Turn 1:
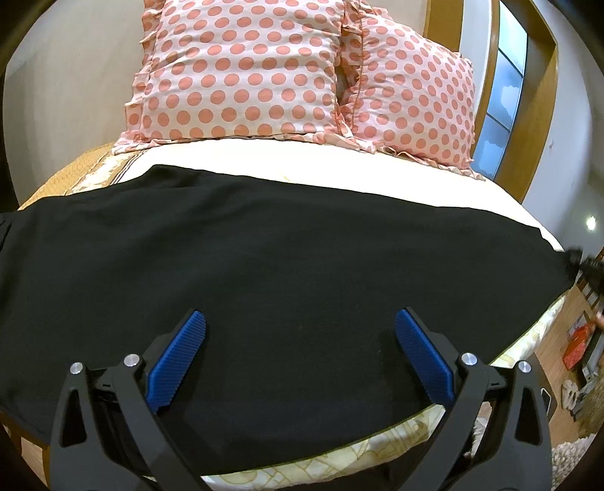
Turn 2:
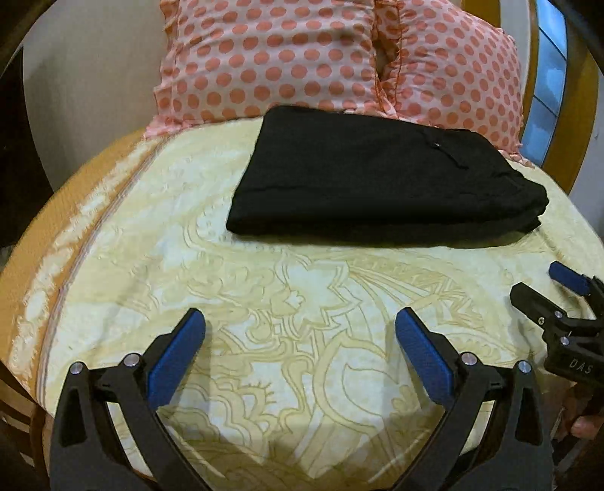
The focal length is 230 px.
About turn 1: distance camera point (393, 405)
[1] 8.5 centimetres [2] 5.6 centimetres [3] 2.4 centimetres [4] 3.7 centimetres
1
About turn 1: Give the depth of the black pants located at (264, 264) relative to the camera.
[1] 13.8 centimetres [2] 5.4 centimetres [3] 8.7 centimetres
1
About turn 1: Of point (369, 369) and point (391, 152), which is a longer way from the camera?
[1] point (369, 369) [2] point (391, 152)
2
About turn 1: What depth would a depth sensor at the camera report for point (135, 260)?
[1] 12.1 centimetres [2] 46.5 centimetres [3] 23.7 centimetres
1
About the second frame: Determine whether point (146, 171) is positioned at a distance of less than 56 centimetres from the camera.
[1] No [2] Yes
2
